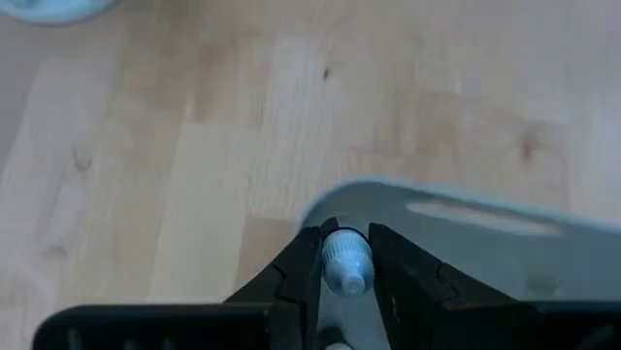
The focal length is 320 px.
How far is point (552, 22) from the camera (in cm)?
20.0
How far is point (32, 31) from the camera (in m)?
0.188
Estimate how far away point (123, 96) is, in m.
0.182
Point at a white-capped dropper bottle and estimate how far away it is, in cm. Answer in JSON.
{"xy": [345, 262], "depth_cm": 8.2}
